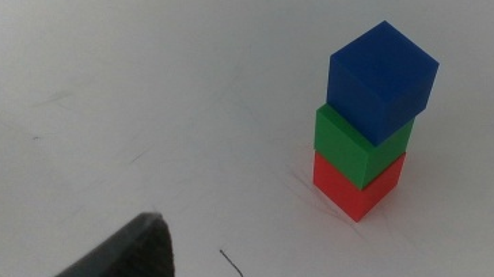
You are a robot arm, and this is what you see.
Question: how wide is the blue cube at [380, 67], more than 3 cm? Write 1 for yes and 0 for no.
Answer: 1

